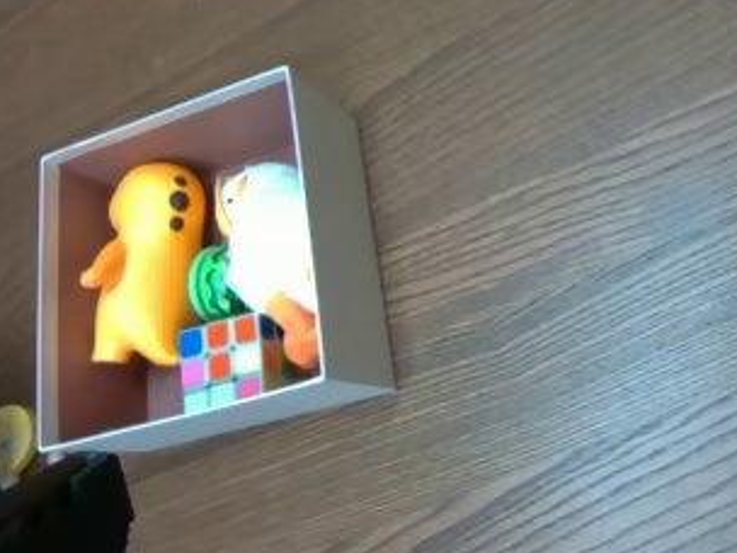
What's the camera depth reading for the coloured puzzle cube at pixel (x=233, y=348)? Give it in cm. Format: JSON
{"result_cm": 47.0}
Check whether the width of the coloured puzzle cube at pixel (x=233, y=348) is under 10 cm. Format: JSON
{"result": true}
